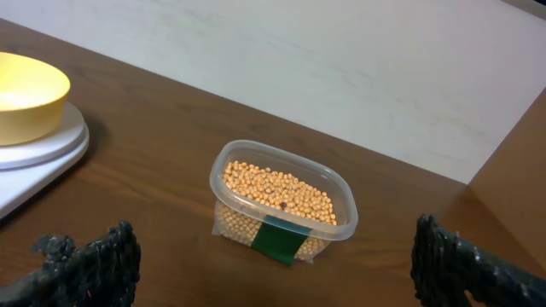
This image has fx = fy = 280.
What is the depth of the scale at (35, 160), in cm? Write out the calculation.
Real span ≈ 4.2 cm
Edges: (24, 143), (51, 181)
Span in pixels = √((51 - 24)² + (181 - 143)²) = 47 px
Distance = focal length × real span / span in pixels = 280 × 4.2 / 47 = 25.0 cm
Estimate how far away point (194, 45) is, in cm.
55.9
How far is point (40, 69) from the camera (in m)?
0.299
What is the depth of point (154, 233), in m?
0.274
